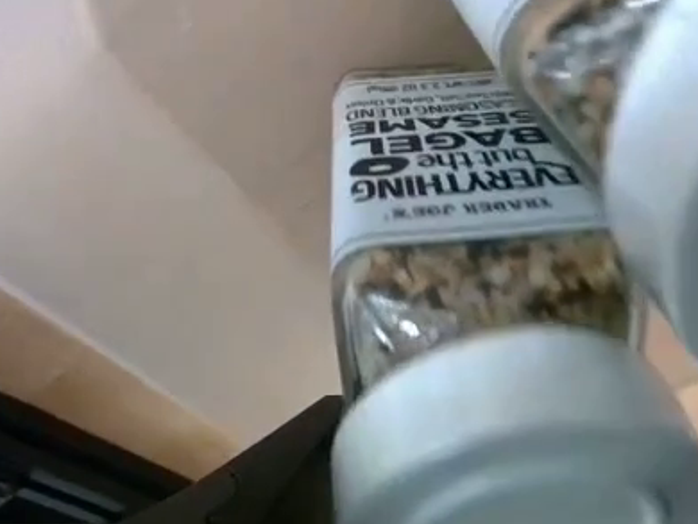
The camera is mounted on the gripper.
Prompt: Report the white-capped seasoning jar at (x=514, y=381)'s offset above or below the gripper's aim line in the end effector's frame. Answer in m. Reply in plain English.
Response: To bring the jaws onto the white-capped seasoning jar at (x=514, y=381) vertically in the wrist view, the gripper should travel 0.029 m up.

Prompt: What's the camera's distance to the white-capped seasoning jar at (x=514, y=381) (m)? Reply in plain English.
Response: The camera sees the white-capped seasoning jar at (x=514, y=381) at a depth of 0.059 m.

